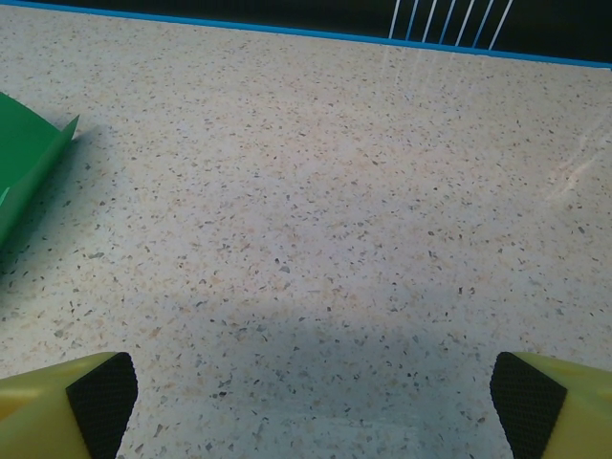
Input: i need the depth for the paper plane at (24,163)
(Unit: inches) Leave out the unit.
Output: 8.4
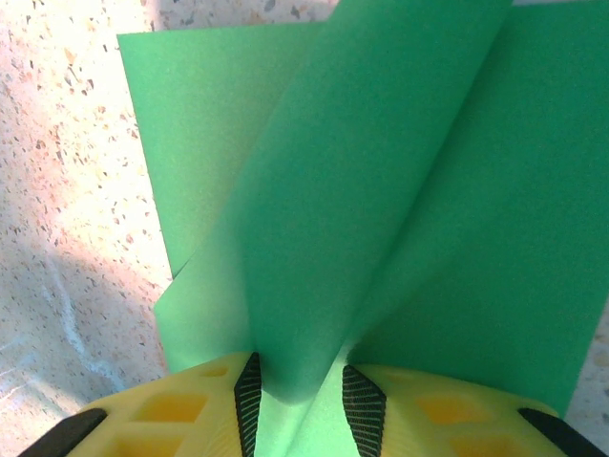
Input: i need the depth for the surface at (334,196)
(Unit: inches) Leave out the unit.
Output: 2.8
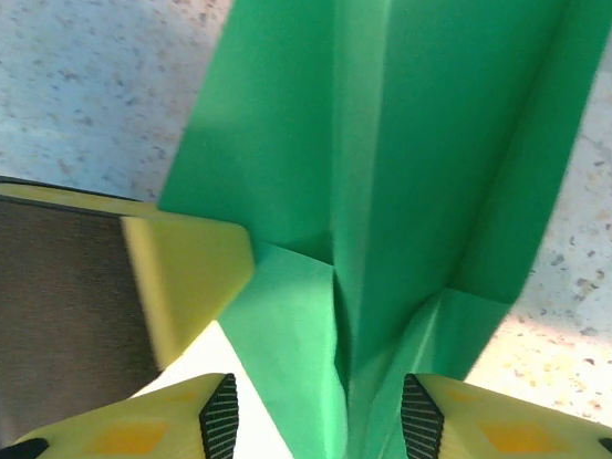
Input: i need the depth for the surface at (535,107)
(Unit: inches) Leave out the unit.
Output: 4.3
